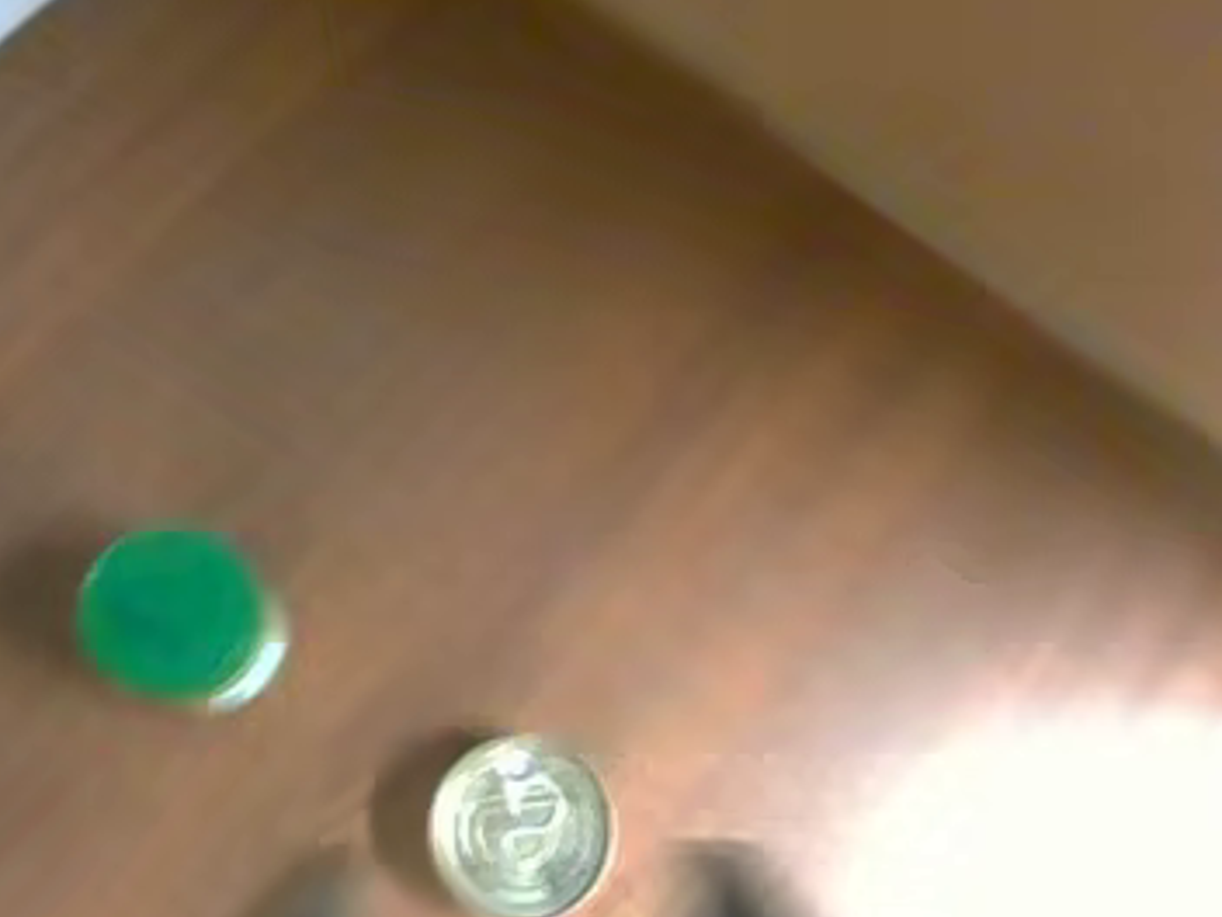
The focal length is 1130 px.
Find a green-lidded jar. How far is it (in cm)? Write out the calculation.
Location: (182, 623)
Edge pixels: (168, 704), (197, 532)
Apparent span = sqrt((197 - 168)^2 + (704 - 532)^2) = 174 px
Physical span ≈ 6.6 cm
Distance = focal length * physical span / apparent span = 1130 * 6.6 / 174 = 42.9 cm
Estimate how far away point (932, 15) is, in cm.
48.2
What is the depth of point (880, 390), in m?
0.563
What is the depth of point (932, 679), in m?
0.521
